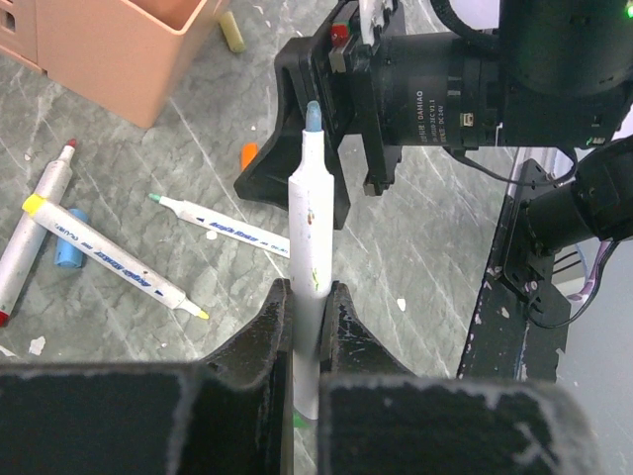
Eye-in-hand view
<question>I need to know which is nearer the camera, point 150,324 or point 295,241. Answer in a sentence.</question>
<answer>It looks like point 295,241 is nearer.</answer>
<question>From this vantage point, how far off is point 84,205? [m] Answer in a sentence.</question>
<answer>The camera is 0.252m from point 84,205.</answer>
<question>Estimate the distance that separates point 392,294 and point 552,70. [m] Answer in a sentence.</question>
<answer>That's roughly 0.223m.</answer>
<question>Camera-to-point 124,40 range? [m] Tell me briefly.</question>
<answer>Estimated at 0.227m.</answer>
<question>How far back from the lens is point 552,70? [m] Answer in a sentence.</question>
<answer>It's about 0.147m away.</answer>
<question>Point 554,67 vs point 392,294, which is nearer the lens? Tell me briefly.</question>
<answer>Looks like point 554,67.</answer>
